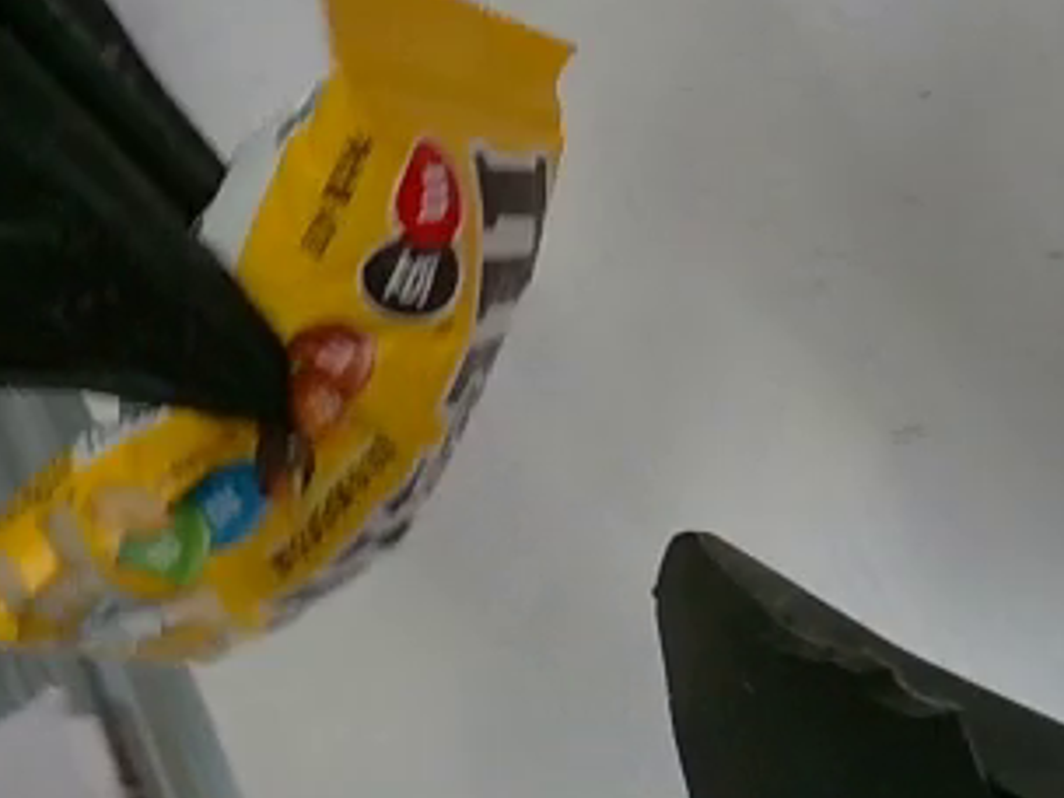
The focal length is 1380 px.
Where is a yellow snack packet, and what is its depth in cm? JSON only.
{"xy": [379, 222], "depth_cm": 16.5}
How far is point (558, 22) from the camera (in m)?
0.335
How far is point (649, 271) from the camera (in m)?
0.319
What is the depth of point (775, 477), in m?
0.301
